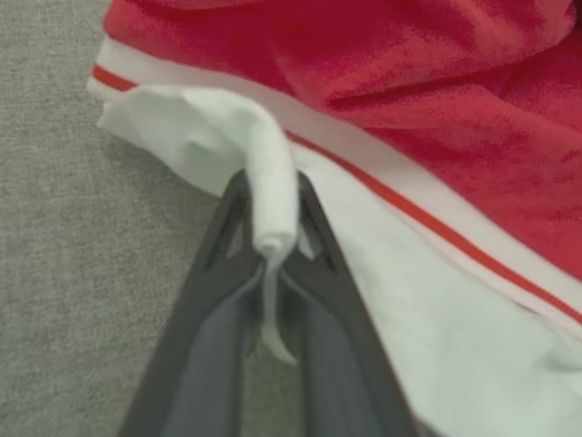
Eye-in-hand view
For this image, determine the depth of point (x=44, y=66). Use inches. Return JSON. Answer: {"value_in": 6.4}
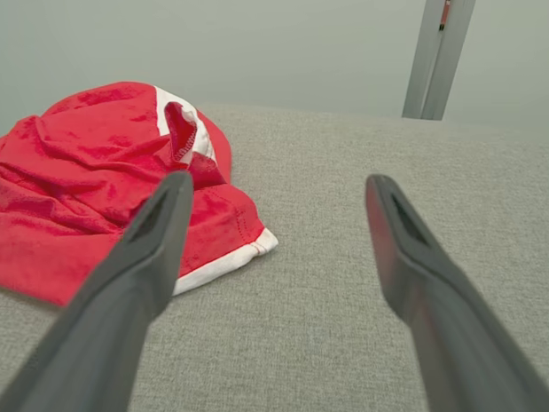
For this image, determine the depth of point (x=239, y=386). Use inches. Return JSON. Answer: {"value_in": 8.7}
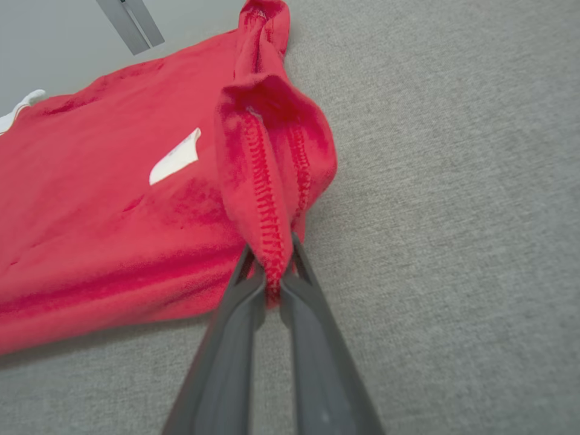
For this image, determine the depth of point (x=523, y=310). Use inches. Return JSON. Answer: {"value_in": 4.1}
